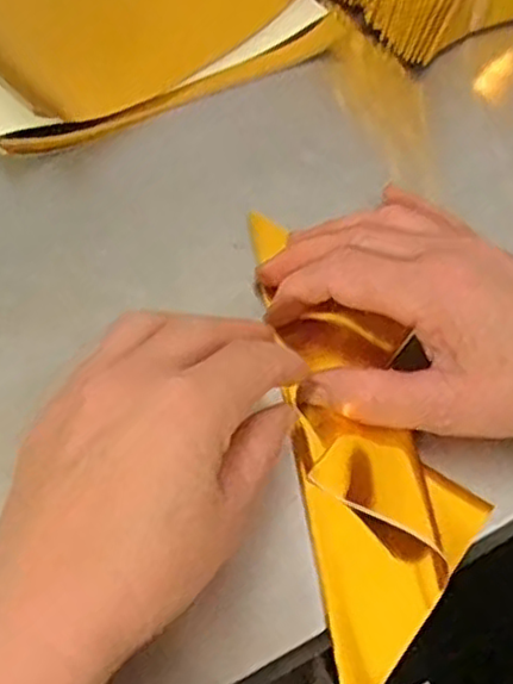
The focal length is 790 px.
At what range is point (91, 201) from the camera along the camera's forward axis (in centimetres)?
41.0

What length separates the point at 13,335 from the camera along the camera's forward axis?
1.173 ft

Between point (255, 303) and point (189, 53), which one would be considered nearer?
point (255, 303)

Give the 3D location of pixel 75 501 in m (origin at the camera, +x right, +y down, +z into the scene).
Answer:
(-0.053, 0.046, 0.223)

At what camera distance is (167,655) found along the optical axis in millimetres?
360

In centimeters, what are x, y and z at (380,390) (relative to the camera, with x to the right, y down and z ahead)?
(5.0, 2.0, 32.0)

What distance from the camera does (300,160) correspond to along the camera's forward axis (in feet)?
1.421

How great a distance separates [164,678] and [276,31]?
36.3 centimetres

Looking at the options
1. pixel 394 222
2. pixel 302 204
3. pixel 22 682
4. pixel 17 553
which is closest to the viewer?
pixel 22 682

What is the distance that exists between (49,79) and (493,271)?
276 millimetres

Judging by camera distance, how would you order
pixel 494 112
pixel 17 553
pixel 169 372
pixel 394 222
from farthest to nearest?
1. pixel 494 112
2. pixel 394 222
3. pixel 169 372
4. pixel 17 553

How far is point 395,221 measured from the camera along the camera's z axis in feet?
1.163

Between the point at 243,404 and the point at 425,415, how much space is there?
9.5 cm

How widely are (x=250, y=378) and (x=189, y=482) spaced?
0.046 meters

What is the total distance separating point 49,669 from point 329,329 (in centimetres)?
21.3

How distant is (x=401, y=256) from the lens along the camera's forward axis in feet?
1.083

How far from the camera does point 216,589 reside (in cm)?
37.8

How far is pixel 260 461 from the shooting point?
27.4 centimetres

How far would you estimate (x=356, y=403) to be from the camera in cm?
32.3

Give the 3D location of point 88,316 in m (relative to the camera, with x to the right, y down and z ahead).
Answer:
(-0.079, -0.011, 0.367)

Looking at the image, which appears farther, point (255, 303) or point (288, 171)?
point (288, 171)

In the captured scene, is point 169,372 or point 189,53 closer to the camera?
point 169,372

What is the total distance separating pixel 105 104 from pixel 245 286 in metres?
0.152
